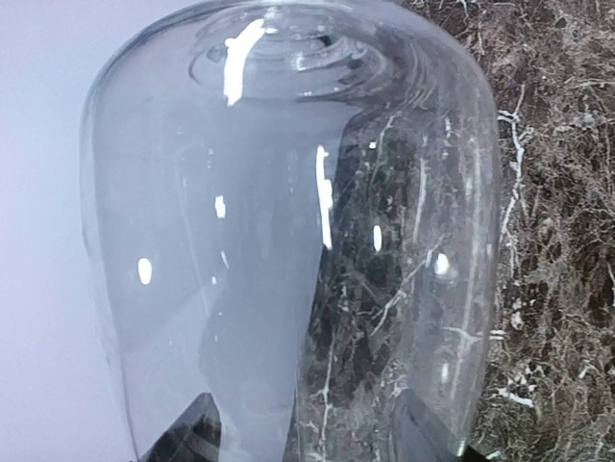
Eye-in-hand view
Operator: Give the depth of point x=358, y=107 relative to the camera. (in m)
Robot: I'd estimate 0.552 m.
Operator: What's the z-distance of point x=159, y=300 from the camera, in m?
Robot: About 0.581 m.
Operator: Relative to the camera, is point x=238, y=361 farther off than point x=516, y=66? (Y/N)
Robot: Y
